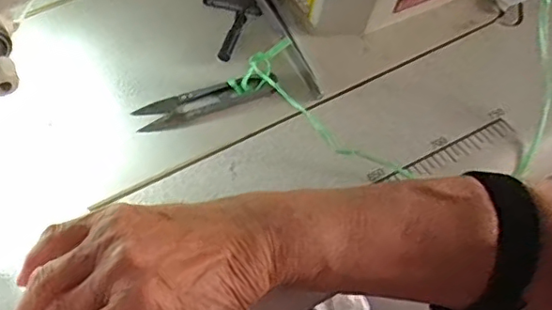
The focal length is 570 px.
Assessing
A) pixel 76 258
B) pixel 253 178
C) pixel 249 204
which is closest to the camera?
pixel 76 258

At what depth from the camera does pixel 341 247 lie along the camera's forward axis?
0.311 m

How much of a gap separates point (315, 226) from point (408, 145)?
0.114m

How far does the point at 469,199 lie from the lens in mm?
333

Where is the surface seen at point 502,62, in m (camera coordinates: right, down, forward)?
(0.154, -0.065, 0.437)

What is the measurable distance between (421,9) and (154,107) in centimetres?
21.0

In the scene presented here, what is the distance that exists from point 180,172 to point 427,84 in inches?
7.10

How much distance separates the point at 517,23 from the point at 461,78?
0.063 m

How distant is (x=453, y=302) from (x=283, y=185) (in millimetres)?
114

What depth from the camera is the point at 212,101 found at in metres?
0.389

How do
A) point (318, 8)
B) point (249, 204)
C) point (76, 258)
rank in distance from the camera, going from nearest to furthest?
1. point (76, 258)
2. point (249, 204)
3. point (318, 8)

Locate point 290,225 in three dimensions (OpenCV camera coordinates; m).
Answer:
(0.006, 0.037, 0.308)

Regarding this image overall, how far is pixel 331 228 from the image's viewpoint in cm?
31.2

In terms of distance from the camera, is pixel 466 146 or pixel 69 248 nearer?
pixel 69 248

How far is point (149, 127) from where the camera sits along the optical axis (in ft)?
1.226

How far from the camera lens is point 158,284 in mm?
254

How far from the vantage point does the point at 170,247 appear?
277 mm

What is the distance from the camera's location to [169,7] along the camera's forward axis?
43.6 centimetres

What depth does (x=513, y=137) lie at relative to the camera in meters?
0.403

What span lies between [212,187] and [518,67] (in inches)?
9.33

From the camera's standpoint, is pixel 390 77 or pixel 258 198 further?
pixel 390 77

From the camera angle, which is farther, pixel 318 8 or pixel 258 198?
pixel 318 8

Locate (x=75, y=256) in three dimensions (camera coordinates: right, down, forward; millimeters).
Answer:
(-98, 50, 269)
